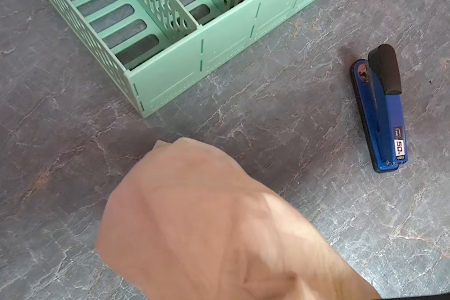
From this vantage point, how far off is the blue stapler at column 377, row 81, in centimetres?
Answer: 38.0
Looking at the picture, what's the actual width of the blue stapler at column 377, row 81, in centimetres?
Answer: 5.5
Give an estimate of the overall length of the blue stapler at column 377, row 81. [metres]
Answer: 0.150
